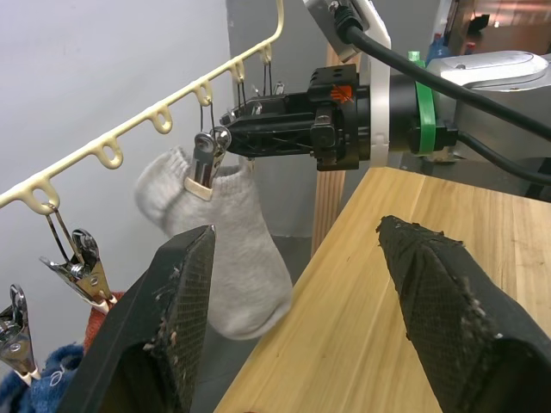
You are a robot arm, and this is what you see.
What depth does the camera see point (x=403, y=179) at?
(A) 37.2 cm
(B) 90.8 cm
(C) 58.1 cm
C
Which is at less depth: point (x=503, y=284) or point (x=482, y=144)?
(A) point (x=482, y=144)
(B) point (x=503, y=284)
A
Give me the direct distance from point (x=503, y=284) to point (x=146, y=292).
(A) 10.4 cm
(B) 16.9 cm
(C) 45.1 cm
(D) 27.6 cm
C
What distance is point (x=541, y=68) from the camera at?
(A) 16.9 cm
(B) 9.0 cm
(C) 2.6 cm
(D) 4.8 cm
A
what is the distance from camera to point (x=238, y=63) minus the distance to point (x=146, y=292)
(A) 26.1 cm
(B) 13.8 cm
B
Work out how far point (x=482, y=144) is from point (x=21, y=318).
(A) 23.4 cm
(B) 51.3 cm
(C) 112.5 cm
A
how far is point (x=403, y=179) from point (x=541, y=68) in real life
(A) 42.3 cm
(B) 76.6 cm
A
Point (x=21, y=318) is how far from the camera?
(A) 23.1 cm
(B) 13.9 cm
B
